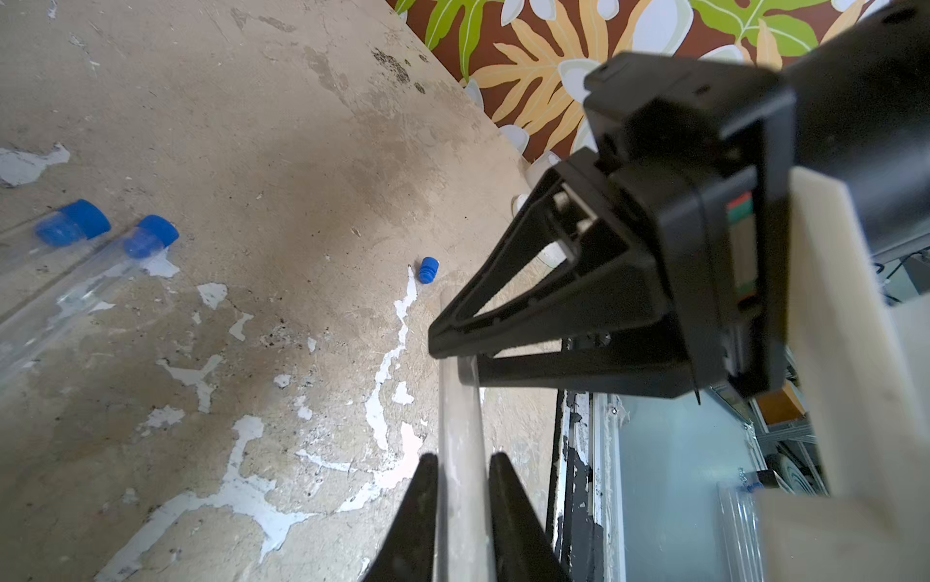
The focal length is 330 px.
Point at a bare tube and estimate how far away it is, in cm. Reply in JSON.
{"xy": [463, 520], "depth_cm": 7.6}
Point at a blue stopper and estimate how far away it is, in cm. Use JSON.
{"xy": [431, 265], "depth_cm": 29.2}
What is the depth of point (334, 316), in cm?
22.5
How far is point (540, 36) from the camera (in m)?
0.558
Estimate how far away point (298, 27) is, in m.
0.352
